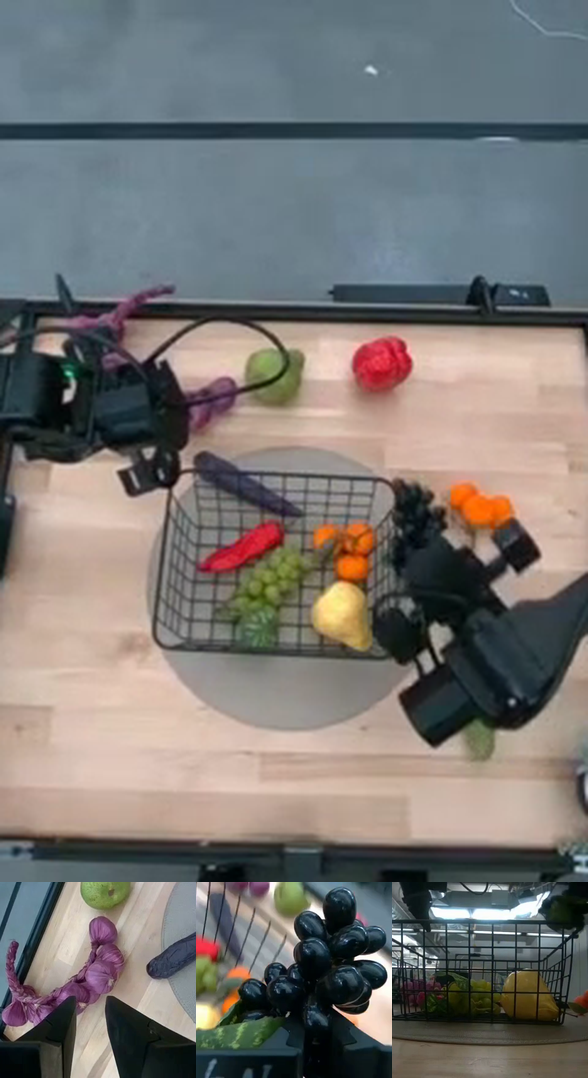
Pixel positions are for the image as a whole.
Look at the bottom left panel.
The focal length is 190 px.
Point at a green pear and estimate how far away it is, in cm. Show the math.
Pixel: (104, 886)
Opposite edges: (80, 888), (130, 888)
Size in the image = 130 − 80 = 50 px
Real size ≈ 8.2 cm
Depth = focal length × real size ÷ size in the image = 190 × 8.2 ÷ 50 = 31.2 cm
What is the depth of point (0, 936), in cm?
190.7
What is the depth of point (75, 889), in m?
0.39
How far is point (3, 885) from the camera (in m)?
1.97
